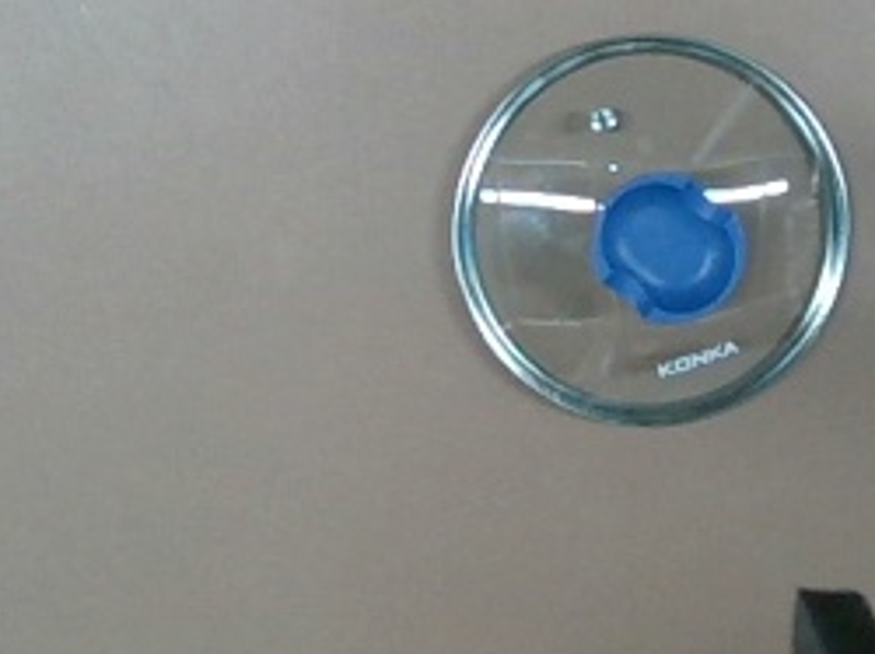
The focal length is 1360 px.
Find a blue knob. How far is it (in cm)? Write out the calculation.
Location: (666, 246)
Endpoints: (613, 197), (728, 299)
Apparent size = sqrt((728 - 613)^2 + (299 - 197)^2) = 154 px
Real size ≈ 6.3 cm
Distance = focal length * real size / apparent size = 1360 * 6.3 / 154 = 55.6 cm
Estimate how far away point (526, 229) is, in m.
0.603
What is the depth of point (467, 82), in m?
0.599
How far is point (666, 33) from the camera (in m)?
0.597
